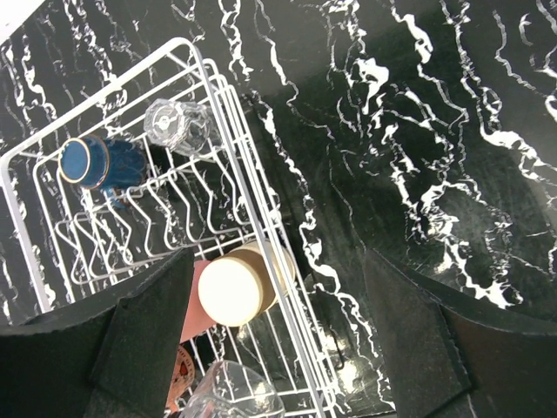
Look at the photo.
how far in front of the tool tip is the blue cup, along the approach
a: 86.2 cm
b: 20.0 cm
c: 53.0 cm
d: 32.6 cm
b
How far apart are the jaw tips and the dish rack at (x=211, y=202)?
a: 30.4 cm
b: 17.3 cm
a
Sideways move to line up with the blue cup, please.
a: right 20.6 cm
b: left 20.6 cm
b
